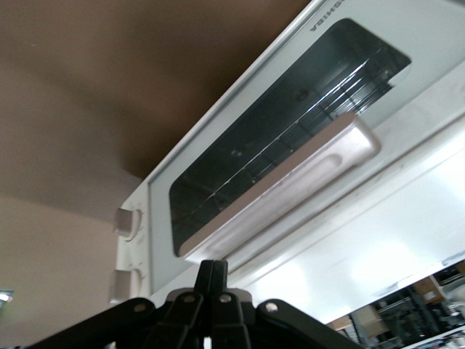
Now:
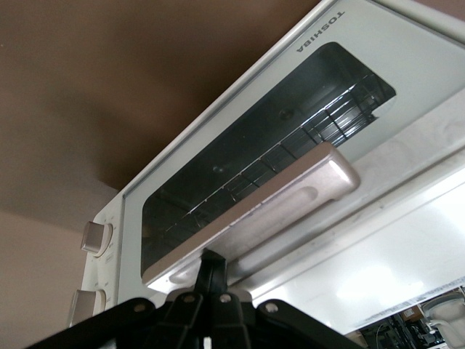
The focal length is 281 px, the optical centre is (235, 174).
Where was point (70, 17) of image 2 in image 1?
[93, 14]
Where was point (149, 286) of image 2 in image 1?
[186, 258]
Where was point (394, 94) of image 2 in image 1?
[409, 62]
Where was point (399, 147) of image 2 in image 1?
[416, 111]
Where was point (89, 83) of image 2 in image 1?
[112, 76]
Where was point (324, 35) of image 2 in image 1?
[337, 13]
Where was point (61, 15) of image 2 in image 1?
[85, 12]
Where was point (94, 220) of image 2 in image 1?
[123, 207]
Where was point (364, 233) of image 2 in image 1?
[386, 193]
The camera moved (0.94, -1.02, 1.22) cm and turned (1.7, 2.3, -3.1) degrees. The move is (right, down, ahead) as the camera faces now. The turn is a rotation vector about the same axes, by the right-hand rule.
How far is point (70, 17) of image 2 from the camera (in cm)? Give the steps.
In image 1: (93, 14)
Lens distortion: small
Without the rotation = (93, 14) rotated by (-1.7, -2.3, 3.1) degrees = (90, 14)
Parallax in x = 90 - 70 = 20 px
Pixels from centre = 90 - 235 = -145 px
Depth = (focal length * move right - pixels from centre * move ahead) / parallax = (281 * 0.94 - (-145) * 1.22) / 20 = (264.14 - (-176.9)) / 20 = 441.04 / 20 = 22.1 cm
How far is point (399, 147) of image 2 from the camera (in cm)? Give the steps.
In image 1: (416, 111)
Lens distortion: small
Without the rotation = (416, 111) rotated by (-1.7, -2.3, 3.1) degrees = (402, 130)
Parallax in y = 130 - 147 = -17 px
Pixels from centre = 130 - 174 = -44 px
Depth = (focal length * move down - pixels from centre * move ahead) / parallax = (281 * (-1.02) - (-44) * 1.22) / (-17) = (-286.62 - (-53.68)) / (-17) = -232.94 / (-17) = 13.7 cm
